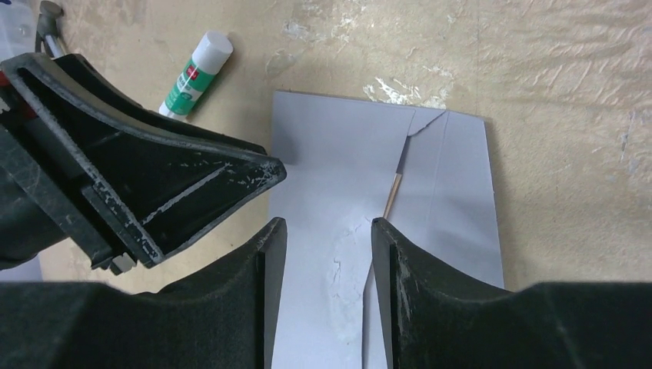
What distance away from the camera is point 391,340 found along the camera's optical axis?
10.1 cm

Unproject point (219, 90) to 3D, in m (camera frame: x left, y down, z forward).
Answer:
(0.083, -0.073, 0.246)

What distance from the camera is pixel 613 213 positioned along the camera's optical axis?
133mm

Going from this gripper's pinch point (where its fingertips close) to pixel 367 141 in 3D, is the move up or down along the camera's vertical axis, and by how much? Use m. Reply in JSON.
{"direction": "up", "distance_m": 0.053}

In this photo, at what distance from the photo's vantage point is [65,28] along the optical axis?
1.180 ft

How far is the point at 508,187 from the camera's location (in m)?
0.153

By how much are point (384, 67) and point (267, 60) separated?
8.4 cm

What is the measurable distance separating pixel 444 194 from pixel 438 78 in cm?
5.7

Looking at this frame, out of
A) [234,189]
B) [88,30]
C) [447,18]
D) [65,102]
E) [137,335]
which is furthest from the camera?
[88,30]

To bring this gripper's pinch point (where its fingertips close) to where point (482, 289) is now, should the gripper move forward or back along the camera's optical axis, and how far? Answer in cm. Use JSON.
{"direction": "back", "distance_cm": 6.7}

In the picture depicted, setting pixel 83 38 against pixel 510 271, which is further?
pixel 83 38

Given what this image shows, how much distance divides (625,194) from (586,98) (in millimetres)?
41

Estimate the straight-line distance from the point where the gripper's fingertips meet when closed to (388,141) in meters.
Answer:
0.069

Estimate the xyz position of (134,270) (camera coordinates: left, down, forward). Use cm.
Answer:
(22.5, 9.3, 37.6)

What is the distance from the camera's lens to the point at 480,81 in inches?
5.95

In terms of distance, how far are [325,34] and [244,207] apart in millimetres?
135

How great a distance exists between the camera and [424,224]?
0.582 feet

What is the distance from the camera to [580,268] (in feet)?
0.469

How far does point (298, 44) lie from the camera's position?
20.1cm

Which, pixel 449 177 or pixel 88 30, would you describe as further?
pixel 88 30

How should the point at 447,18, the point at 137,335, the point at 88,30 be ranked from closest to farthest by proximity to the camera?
the point at 137,335
the point at 447,18
the point at 88,30

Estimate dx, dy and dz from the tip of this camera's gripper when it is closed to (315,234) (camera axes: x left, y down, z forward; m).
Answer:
(0.009, 0.004, 0.071)

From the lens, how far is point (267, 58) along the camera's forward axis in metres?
0.215

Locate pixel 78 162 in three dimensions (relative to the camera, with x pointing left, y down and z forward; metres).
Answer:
(0.102, -0.011, 0.133)

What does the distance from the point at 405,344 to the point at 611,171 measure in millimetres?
115

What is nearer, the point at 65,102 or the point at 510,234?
the point at 65,102

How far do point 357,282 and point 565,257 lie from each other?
11.1 cm
